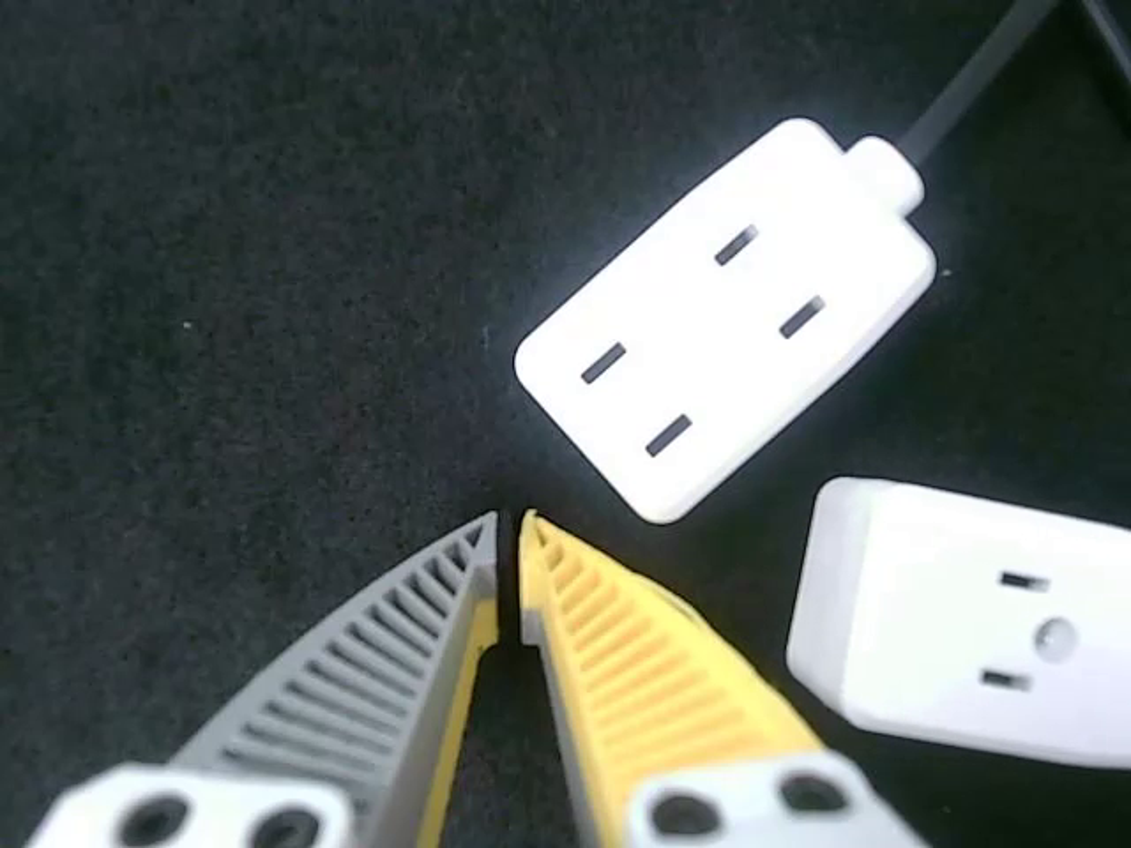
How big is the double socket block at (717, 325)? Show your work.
Real size ≈ 5.5 cm
Edges: (580, 448), (905, 159)
Size in the image = √((905 - 580)² + (448 - 159)²) = 435 px
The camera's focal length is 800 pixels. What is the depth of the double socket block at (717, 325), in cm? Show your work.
Depth = focal length × real size / size in the image = 800 × 5.5 / 435 = 10.1 cm
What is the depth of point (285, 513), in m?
0.121
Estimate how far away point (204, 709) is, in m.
0.122
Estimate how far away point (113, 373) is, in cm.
12.1
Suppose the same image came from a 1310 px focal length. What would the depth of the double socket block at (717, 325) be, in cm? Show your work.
Depth = focal length × real size / size in the image = 1310 × 5.5 / 435 = 16.6 cm
